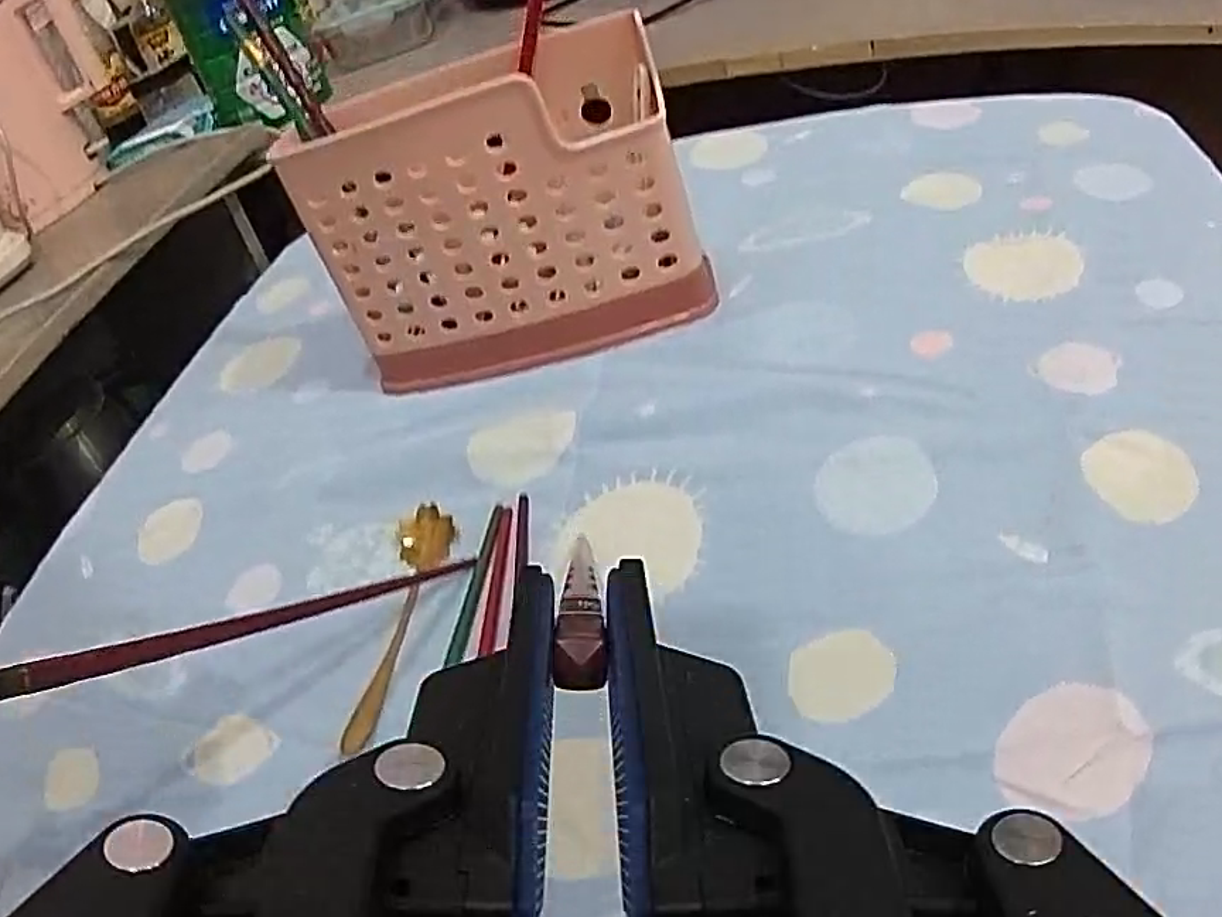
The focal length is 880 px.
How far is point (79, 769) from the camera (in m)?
0.314
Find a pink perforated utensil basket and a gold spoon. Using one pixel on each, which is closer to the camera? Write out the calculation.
Pink perforated utensil basket: at (487, 229), depth ≈ 41.2 cm
Gold spoon: at (402, 626), depth ≈ 33.6 cm
Compare the depths: 33.6 < 41.2
Closer to the camera: gold spoon
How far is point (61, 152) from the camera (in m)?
0.775
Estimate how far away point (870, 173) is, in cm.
50.3
